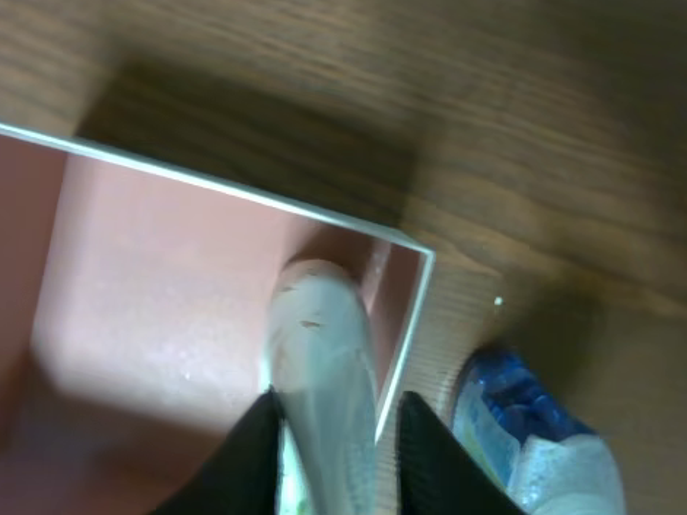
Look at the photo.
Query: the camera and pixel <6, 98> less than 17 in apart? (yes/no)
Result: Yes.
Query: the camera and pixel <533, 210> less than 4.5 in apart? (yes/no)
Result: No.
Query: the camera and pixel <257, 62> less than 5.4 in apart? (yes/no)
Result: No.
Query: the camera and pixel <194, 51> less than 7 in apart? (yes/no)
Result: No.
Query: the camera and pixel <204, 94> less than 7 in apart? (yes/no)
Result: No.
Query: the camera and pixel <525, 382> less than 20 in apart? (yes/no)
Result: Yes.
